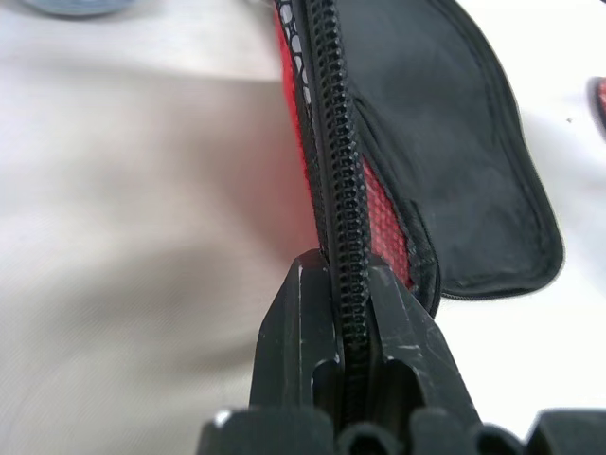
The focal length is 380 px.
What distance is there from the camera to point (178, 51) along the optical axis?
20.5 centimetres

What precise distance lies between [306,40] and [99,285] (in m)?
0.120

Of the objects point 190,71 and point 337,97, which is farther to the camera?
point 190,71

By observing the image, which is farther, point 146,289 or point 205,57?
point 205,57

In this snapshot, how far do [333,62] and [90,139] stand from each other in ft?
0.478

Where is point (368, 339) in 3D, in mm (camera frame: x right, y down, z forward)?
(11, 19, 64)

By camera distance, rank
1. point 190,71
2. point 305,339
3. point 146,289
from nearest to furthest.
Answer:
point 305,339, point 146,289, point 190,71

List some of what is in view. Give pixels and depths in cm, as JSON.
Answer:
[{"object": "zipper", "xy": [334, 171], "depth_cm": 6.4}]

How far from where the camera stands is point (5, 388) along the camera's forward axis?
0.383 feet

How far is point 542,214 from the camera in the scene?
0.227 meters

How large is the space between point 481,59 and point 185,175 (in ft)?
0.743

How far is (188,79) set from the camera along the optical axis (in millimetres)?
199

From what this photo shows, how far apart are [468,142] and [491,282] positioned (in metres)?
0.089

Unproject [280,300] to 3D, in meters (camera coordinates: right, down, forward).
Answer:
(-0.004, 0.013, 0.070)

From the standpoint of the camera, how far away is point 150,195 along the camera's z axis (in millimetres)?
163

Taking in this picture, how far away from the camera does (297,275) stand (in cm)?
7.5

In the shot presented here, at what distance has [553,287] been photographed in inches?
9.01

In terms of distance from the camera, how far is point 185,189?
168mm
